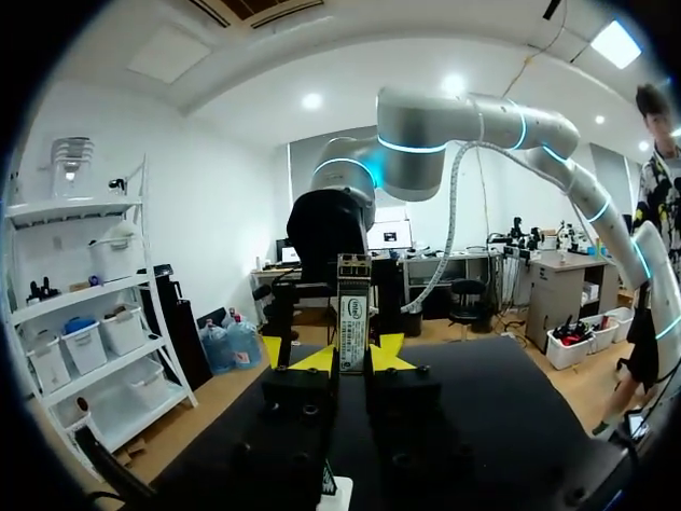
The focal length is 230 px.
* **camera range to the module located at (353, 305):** 10cm.
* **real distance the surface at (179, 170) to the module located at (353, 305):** 241cm.
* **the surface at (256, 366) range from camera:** 178cm.
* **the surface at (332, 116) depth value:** 245cm.
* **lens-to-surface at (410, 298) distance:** 250cm.
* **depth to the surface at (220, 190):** 228cm.
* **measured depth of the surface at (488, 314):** 169cm.
